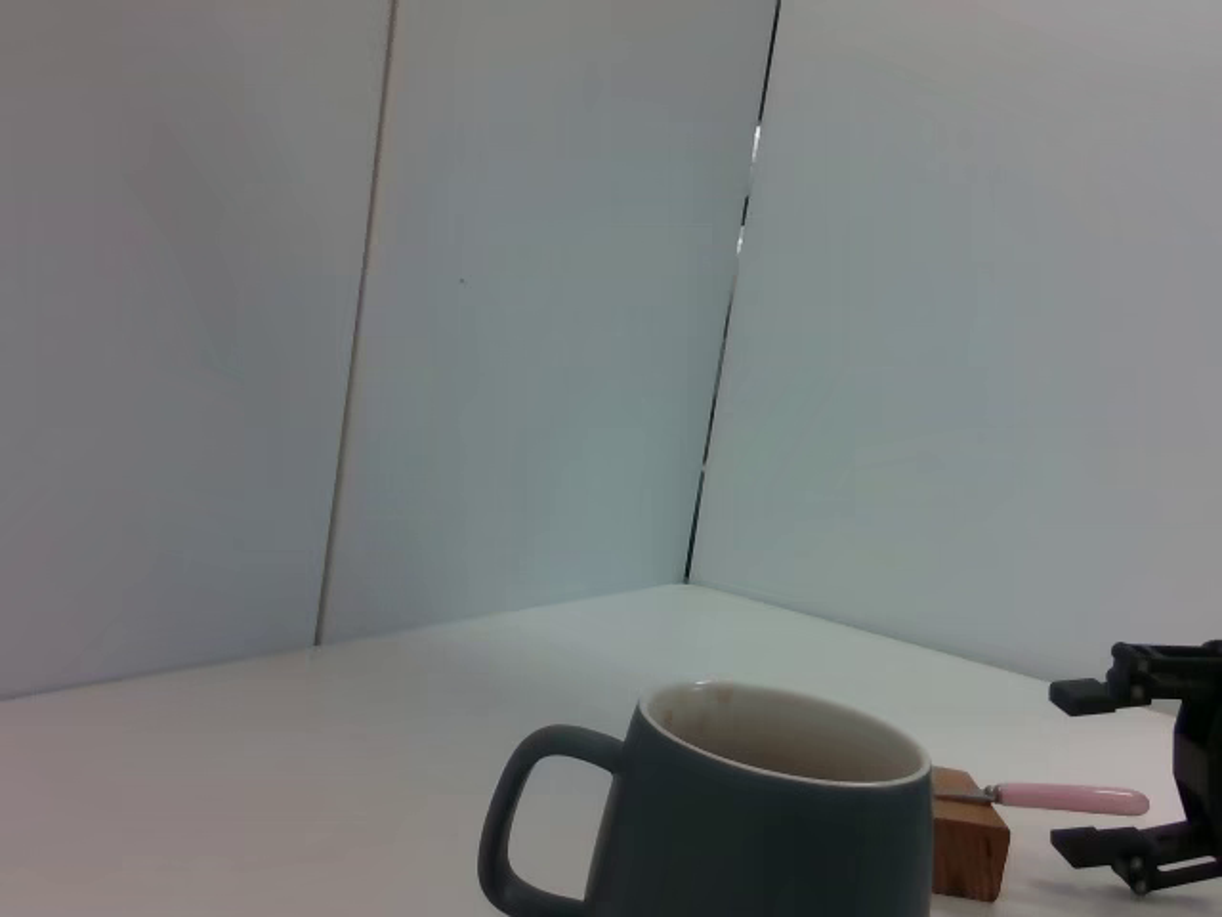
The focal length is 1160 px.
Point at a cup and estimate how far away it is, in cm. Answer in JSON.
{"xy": [760, 801], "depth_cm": 27.7}
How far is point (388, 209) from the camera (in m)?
0.63
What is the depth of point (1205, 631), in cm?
80.0
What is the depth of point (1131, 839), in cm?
46.5
